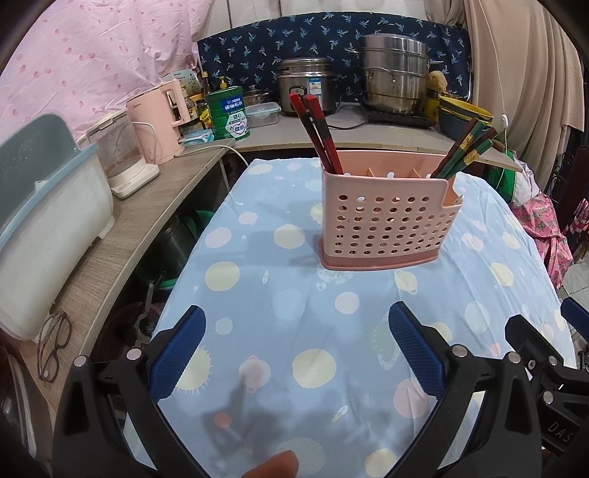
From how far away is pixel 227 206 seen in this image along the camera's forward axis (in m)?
0.432

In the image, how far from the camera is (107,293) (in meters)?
0.241

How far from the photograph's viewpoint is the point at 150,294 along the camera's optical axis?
48.4 cm

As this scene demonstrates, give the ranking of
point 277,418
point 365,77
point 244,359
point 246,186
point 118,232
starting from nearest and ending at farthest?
1. point 277,418
2. point 244,359
3. point 118,232
4. point 246,186
5. point 365,77

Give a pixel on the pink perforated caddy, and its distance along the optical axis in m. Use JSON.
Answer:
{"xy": [387, 228], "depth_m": 0.253}

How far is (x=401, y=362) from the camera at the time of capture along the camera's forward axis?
0.203 metres

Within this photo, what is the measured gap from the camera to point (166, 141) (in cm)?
55.7

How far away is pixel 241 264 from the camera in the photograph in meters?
0.323

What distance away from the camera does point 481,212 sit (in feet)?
1.208

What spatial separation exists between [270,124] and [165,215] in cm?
59.1

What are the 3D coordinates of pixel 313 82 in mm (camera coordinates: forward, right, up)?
(727, 70, 604)

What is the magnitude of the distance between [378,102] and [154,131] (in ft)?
2.504

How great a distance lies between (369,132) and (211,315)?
2.263 ft

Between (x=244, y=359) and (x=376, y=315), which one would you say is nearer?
(x=244, y=359)

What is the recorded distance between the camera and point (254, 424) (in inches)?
6.65

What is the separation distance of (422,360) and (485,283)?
11.82 inches

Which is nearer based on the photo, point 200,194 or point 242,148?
point 242,148

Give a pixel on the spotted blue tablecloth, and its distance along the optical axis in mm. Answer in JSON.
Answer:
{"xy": [257, 294], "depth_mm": 286}

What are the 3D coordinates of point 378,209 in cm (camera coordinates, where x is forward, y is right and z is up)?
(23.3, 9.1, 3.1)
